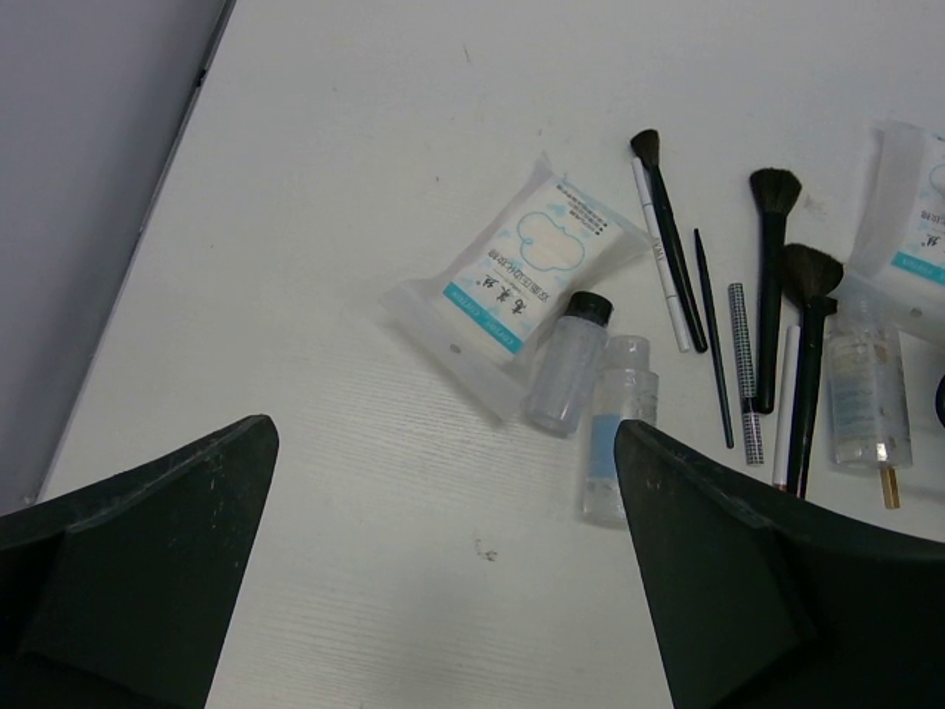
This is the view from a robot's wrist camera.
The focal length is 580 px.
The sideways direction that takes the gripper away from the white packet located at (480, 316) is left.
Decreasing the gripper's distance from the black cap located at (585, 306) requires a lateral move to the right.
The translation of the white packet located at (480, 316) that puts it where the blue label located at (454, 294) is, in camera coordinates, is 1.7 cm to the left, 1.4 cm up and 0.3 cm forward.
